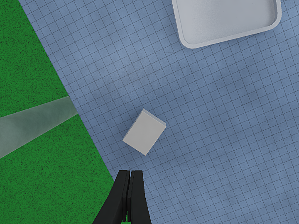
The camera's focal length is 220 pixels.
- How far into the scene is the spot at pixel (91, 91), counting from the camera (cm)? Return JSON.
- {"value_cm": 42.3}
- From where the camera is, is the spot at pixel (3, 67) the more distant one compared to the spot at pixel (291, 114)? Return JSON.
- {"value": true}
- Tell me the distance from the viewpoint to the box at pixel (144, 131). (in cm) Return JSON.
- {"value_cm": 40.7}
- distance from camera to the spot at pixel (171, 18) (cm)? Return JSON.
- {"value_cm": 39.2}
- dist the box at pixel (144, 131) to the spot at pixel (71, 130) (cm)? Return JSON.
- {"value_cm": 90.0}
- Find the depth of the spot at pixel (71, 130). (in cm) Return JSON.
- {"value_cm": 120.2}
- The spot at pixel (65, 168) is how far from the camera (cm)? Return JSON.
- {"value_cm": 124.8}
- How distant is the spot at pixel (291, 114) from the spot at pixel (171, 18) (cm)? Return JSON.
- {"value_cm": 28.7}
